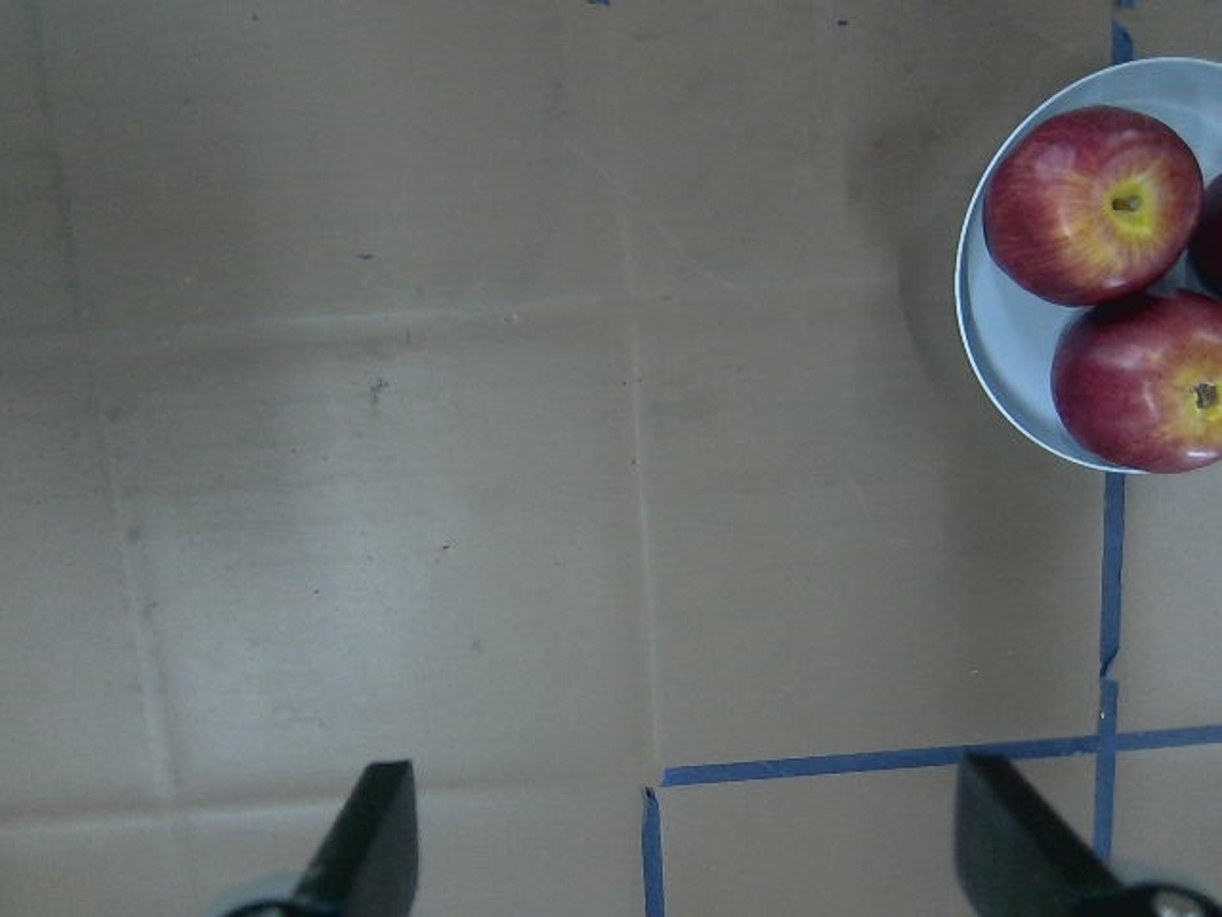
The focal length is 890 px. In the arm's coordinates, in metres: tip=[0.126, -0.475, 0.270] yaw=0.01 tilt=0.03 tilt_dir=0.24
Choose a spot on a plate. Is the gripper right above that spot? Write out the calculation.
Plate: pixel (1012, 329)
Spot straight below the gripper: (630, 525)
Gap right in the image ≈ 0.178 m
Gap up in the image ≈ 0.090 m
Image right, in the arm's axes = (cos(yaw), sin(yaw)) = (cos(0.01), sin(0.01)) = (1.000, 0.010)
Image up, in the arm's axes = (-sin(yaw), cos(yaw)) = (-0.010, 1.000)
Move = gap right × image right + gap up × image up = 0.178 × (1.000, 0.010) + 0.090 × (-0.010, 1.000) = (0.177, 0.092) m
New position = tip + move = (0.126, -0.475) + (0.177, 0.092) = (0.303, -0.383) m
Distance to move = √(0.177² + 0.092²) = 0.199 m
Lined up (within 0.02 m)? 0.199 ≥ 0.02, so no
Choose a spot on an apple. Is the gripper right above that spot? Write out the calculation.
Apple: pixel (1093, 205)
Spot straight below the gripper: (630, 525)
Gap right in the image ≈ 0.178 m
Gap up in the image ≈ 0.134 m
Image right, in the arm's axes = (cos(yaw), sin(yaw)) = (cos(0.01), sin(0.01)) = (1.000, 0.010)
Image up, in the arm's axes = (-sin(yaw), cos(yaw)) = (-0.010, 1.000)
Move = gap right × image right + gap up × image up = 0.178 × (1.000, 0.010) + 0.134 × (-0.010, 1.000) = (0.177, 0.136) m
New position = tip + move = (0.126, -0.475) + (0.177, 0.136) = (0.303, -0.339) m
Distance to move = √(0.177² + 0.136²) = 0.223 m
Lined up (within 0.02 m)? 0.223 ≥ 0.02, so no
